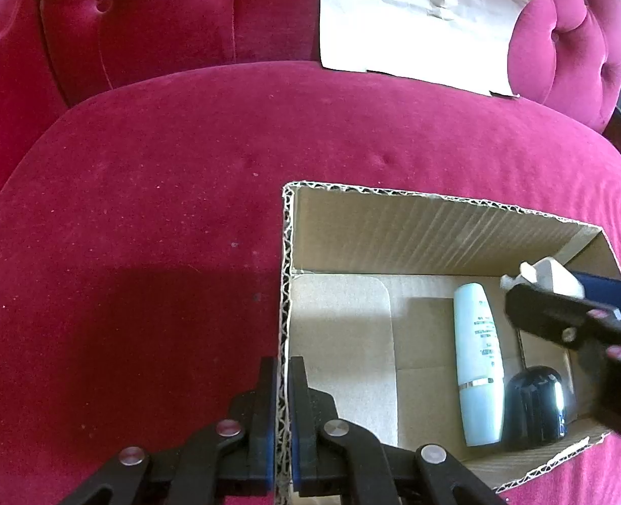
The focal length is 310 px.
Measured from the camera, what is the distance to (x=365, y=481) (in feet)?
0.165

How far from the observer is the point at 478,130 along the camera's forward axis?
35.0 cm

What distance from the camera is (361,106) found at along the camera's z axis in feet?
1.150

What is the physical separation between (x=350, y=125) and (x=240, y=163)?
5.24 inches

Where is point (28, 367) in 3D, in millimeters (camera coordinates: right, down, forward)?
(-216, 84, 151)

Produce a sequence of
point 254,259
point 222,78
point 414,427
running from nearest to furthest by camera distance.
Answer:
point 414,427, point 254,259, point 222,78

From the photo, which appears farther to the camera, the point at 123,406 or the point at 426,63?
the point at 426,63

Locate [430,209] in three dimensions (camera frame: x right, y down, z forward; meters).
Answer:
(0.065, -0.024, 0.158)

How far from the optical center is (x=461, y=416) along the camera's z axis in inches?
5.92

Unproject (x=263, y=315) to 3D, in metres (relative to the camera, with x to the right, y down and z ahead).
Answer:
(-0.030, 0.041, 0.195)

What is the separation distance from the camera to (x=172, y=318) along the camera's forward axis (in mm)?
189

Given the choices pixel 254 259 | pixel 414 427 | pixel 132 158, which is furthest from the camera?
pixel 132 158

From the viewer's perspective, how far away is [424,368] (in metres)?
0.165

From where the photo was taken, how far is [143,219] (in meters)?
0.235

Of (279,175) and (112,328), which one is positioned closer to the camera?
(112,328)

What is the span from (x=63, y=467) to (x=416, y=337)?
25.2cm

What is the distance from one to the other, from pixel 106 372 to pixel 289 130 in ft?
0.923

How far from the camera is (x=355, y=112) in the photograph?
0.342 meters

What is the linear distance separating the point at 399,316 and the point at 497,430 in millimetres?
95

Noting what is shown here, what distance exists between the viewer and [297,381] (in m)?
0.092

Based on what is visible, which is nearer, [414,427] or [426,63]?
[414,427]

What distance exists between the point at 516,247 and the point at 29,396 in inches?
14.74

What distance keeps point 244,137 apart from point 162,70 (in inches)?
11.21
